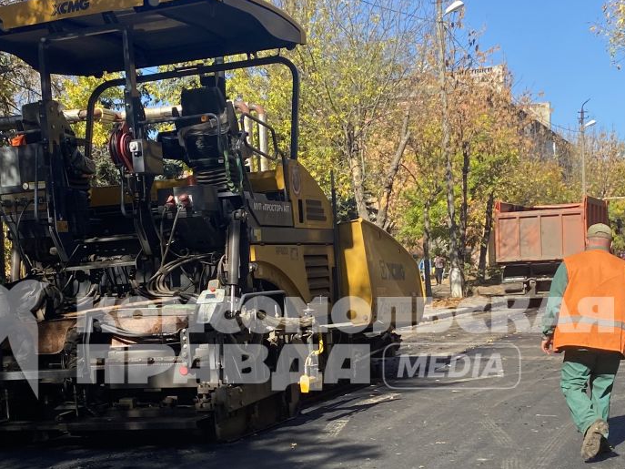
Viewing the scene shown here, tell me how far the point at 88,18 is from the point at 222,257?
7.00ft

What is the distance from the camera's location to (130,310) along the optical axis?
835 centimetres

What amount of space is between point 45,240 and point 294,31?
2.87 m

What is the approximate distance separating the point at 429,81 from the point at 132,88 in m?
20.9

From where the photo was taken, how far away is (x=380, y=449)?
8.25m

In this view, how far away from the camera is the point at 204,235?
8.95 meters

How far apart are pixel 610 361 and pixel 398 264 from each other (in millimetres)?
4990

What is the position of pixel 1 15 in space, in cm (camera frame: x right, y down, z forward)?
(-245, -171, 864)

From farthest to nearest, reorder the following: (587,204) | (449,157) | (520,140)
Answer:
1. (520,140)
2. (449,157)
3. (587,204)

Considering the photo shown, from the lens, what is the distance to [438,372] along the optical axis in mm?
13610

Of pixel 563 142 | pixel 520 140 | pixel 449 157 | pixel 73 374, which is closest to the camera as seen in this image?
pixel 73 374

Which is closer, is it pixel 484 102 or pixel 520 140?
pixel 484 102

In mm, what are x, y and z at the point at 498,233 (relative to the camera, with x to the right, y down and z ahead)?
(4056, 9, 24130)

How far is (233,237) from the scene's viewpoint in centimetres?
875

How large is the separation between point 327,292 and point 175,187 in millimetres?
2599

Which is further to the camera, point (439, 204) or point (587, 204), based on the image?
point (439, 204)

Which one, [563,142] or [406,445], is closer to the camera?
[406,445]

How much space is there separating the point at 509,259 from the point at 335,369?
13242 mm

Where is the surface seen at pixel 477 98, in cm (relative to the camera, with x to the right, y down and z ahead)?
(483, -394, 3279)

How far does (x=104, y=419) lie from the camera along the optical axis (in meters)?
8.27

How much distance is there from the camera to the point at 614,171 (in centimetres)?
6168

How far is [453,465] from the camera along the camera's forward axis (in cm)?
759

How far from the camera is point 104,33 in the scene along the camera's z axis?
893 cm
